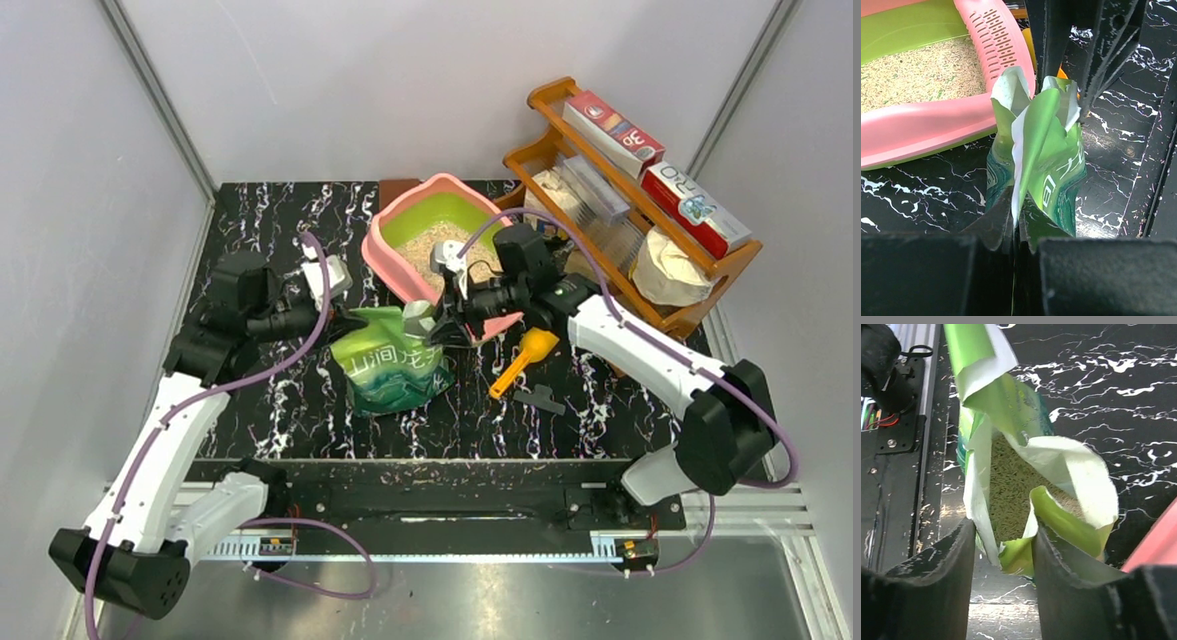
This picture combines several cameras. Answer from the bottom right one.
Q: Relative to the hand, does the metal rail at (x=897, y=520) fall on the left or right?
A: left
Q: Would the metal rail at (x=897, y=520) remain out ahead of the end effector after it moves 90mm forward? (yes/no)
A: yes
